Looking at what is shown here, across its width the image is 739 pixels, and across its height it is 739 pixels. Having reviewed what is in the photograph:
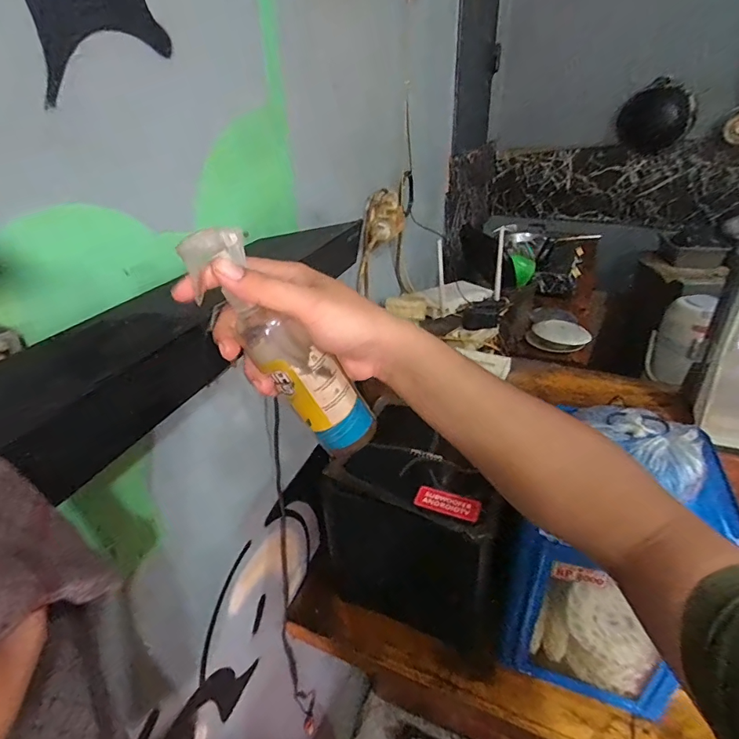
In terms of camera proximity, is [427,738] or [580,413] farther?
[427,738]

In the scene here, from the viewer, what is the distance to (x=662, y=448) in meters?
0.513

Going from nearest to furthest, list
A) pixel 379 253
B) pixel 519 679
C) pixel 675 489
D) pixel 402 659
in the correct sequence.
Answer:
pixel 675 489 → pixel 519 679 → pixel 402 659 → pixel 379 253

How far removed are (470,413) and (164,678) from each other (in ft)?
1.578

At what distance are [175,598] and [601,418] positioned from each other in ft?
1.798

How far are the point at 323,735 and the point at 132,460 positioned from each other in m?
1.314

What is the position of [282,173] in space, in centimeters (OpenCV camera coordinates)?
(-10.6, -23.9, 54.6)

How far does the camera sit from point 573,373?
2.775 ft

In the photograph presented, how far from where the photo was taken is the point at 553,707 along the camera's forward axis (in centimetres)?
63.7

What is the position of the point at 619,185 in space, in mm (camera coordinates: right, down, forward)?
(1376, -1013, 2458)

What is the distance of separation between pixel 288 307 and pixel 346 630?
0.679m

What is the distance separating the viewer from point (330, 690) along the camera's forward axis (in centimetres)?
138.8

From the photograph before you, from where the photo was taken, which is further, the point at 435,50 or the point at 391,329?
the point at 435,50

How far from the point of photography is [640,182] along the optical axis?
2.399 m

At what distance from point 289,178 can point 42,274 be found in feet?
1.077

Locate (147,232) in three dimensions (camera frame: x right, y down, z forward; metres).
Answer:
(-0.193, -0.119, 0.389)

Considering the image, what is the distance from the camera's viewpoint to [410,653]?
2.386 ft

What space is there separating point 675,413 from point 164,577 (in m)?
0.799

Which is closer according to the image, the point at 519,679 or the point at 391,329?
the point at 391,329

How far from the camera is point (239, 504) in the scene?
0.605 metres

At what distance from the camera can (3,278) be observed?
0.293 metres

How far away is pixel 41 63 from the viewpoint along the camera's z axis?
0.294 meters

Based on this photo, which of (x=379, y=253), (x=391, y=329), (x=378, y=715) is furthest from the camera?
(x=378, y=715)
